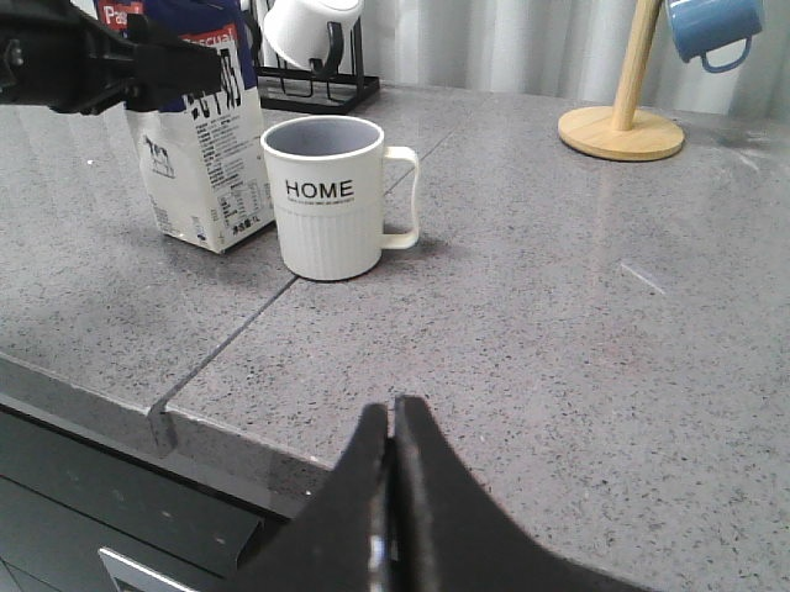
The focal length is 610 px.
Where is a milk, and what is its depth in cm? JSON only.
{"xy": [204, 162], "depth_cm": 42.7}
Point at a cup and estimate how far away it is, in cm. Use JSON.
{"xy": [327, 199], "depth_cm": 39.8}
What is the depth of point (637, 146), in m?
0.607
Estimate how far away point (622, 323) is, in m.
0.392
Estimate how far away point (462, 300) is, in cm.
41.7
